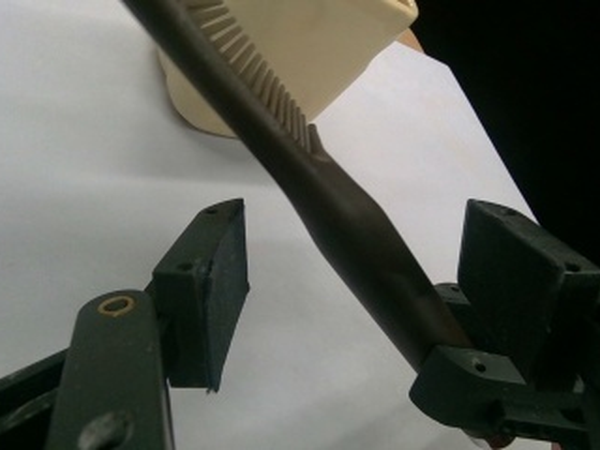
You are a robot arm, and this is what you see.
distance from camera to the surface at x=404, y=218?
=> Roughly 12.6 in.
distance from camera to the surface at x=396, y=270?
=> Roughly 4.1 in.
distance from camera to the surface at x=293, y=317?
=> Roughly 8.2 in.
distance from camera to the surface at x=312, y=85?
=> Roughly 8.1 in.
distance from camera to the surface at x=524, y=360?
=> Roughly 3.0 in.
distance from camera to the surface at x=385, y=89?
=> Roughly 16.4 in.
